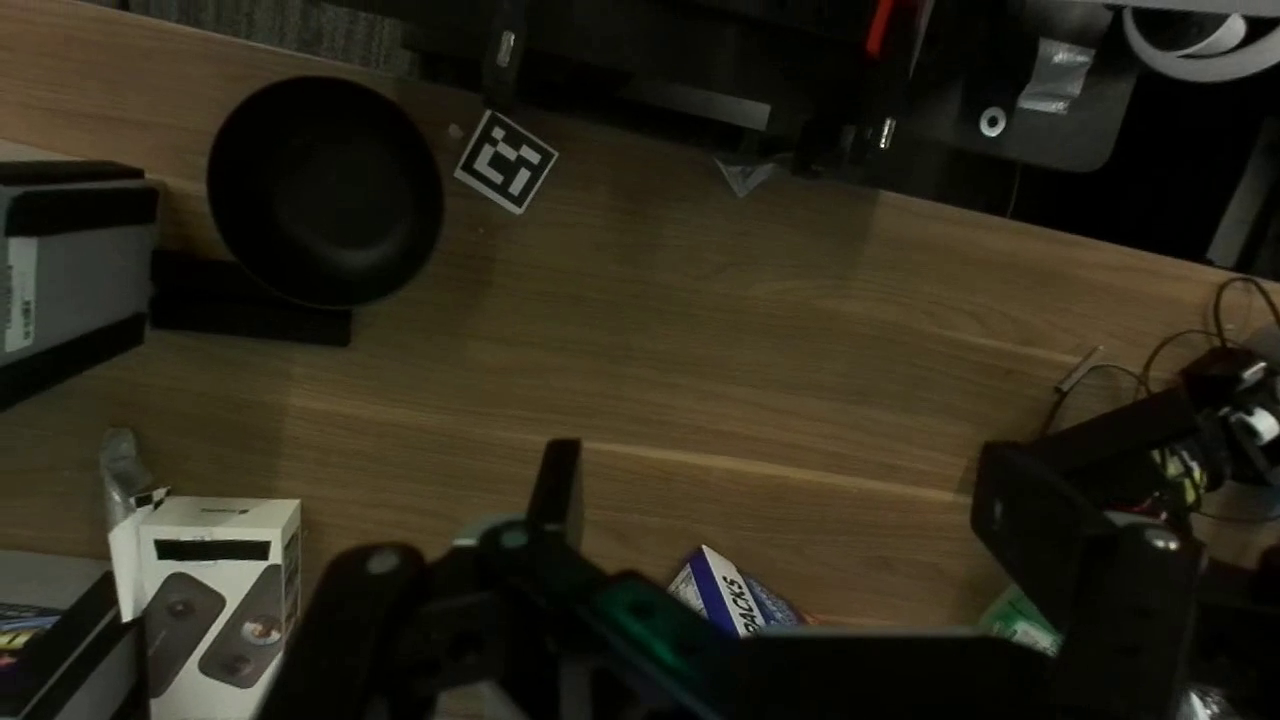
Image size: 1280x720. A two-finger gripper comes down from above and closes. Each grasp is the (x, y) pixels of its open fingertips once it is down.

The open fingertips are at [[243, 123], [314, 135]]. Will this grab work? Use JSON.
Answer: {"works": false, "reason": "too_narrow"}

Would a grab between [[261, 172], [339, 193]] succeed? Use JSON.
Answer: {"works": false, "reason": "misses"}

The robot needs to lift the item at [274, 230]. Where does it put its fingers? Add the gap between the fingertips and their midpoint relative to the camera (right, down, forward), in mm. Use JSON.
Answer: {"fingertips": [[202, 133], [284, 150]], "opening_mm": 60, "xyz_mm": [-312, -174, 574]}

